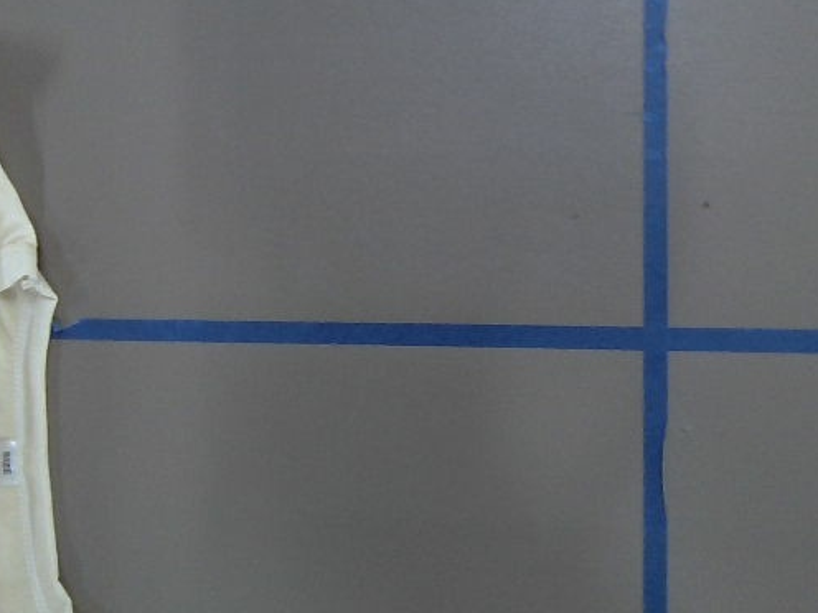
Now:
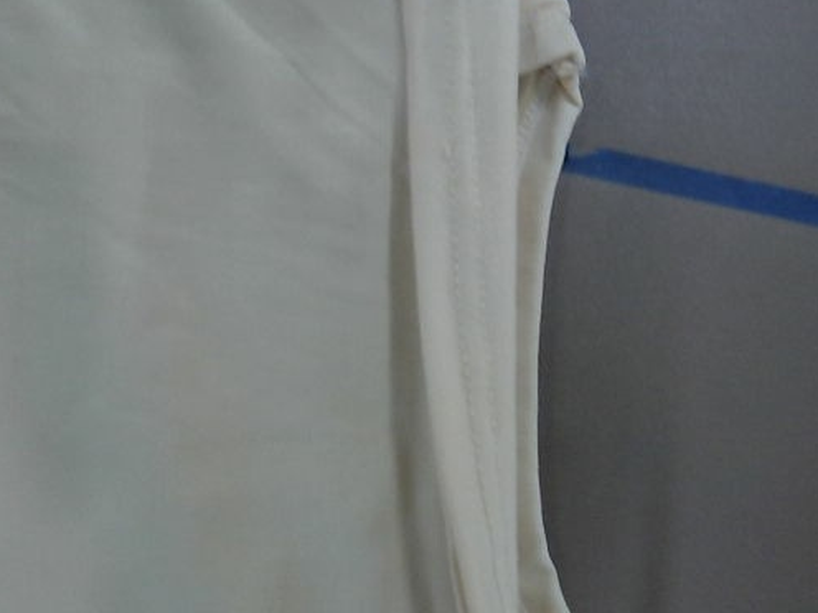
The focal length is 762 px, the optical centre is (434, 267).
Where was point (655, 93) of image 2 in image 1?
[109, 268]
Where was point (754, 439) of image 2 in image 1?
[201, 493]
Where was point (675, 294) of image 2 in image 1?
[138, 405]
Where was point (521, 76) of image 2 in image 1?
[6, 284]
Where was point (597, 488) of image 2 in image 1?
[104, 540]
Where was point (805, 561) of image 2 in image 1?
[242, 567]
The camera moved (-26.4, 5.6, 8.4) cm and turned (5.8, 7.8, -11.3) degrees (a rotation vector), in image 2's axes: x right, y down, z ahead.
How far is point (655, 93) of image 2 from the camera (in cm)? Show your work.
Same point in image 1: (109, 268)
Lens distortion: small
Without the rotation = (109, 268) rotated by (-5.8, -7.8, 11.3) degrees = (-23, 269)
Parallax in x = -23 - 655 = -678 px
Pixels from centre = -23 - 434 = -457 px
Depth = (focal length * move right - pixels from centre * move ahead) / parallax = (762 * (-26.4) - (-457) * 8.4) / (-678) = (-20116.8 - (-3838.8)) / (-678) = -16278 / (-678) = 24.0 cm
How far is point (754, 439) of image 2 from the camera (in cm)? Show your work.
Same point in image 1: (201, 493)
Lens distortion: small
Without the rotation = (201, 493) rotated by (-5.8, -7.8, 11.3) degrees = (19, 529)
Parallax in x = 19 - 754 = -735 px
Pixels from centre = 19 - 434 = -415 px
Depth = (focal length * move right - pixels from centre * move ahead) / parallax = (762 * (-26.4) - (-415) * 8.4) / (-735) = (-20116.8 - (-3486)) / (-735) = -16630.8 / (-735) = 22.6 cm
